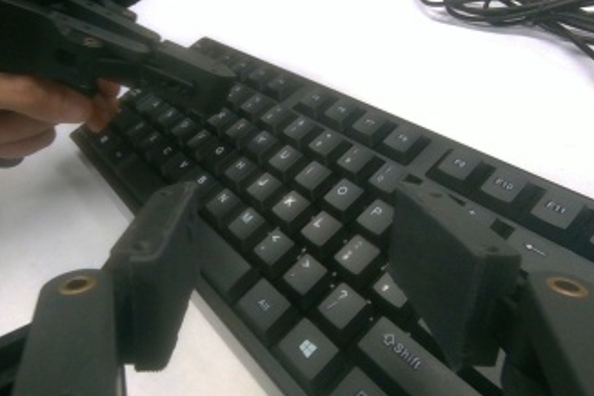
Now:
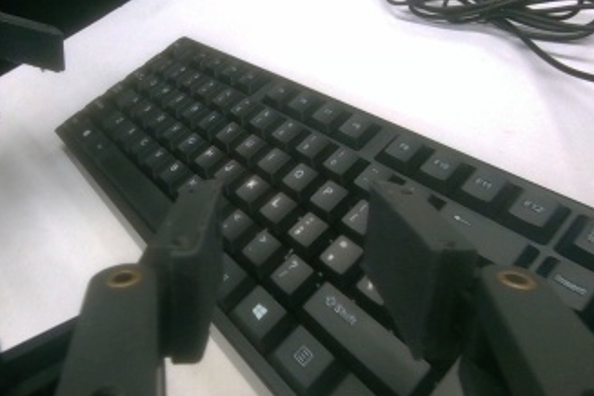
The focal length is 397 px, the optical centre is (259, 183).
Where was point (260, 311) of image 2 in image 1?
[308, 348]
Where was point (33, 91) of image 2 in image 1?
hidden
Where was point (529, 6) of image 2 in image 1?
[584, 8]
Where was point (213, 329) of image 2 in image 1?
[247, 359]
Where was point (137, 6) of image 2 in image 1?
[151, 4]
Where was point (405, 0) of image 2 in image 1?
[442, 1]
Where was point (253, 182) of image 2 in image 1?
[291, 199]
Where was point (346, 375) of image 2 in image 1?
out of view
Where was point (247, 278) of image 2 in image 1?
[291, 309]
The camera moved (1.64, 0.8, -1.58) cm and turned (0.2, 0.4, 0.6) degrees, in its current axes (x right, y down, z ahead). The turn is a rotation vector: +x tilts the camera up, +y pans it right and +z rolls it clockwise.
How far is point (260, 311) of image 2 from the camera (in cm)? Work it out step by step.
Match in image 1: (308, 348)
Lens distortion: small
With the camera's turn undone = (308, 348) rotated by (-0.2, -0.4, -0.6) degrees = (307, 349)
Disparity in x = 307 − 260 = 47 px
Pixels from centre = 307 − 259 = 48 px
Depth = (focal length × move right − pixels from centre × move ahead) ÷ disparity = (397 × 1.64 − 48 × (-1.58)) ÷ 47 = (651.08 − (-75.84)) ÷ 47 = 726.92 ÷ 47 = 15.5 cm
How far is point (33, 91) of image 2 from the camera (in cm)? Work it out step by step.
Match in image 1: hidden, so can't triangulate
Estimated depth ≈ 37.6 cm
